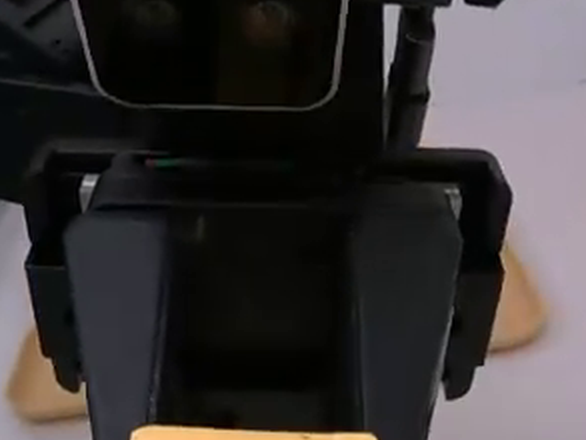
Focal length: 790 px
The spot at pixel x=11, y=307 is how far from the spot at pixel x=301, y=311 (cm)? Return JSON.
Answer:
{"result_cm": 55.9}
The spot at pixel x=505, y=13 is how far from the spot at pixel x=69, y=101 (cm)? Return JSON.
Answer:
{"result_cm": 67.8}
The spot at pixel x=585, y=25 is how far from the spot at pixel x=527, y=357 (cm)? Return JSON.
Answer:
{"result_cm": 45.7}
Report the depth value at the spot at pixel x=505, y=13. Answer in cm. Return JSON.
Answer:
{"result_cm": 80.9}
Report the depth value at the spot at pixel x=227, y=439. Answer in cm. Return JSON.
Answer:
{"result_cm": 10.1}
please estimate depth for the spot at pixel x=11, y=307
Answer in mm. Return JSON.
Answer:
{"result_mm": 660}
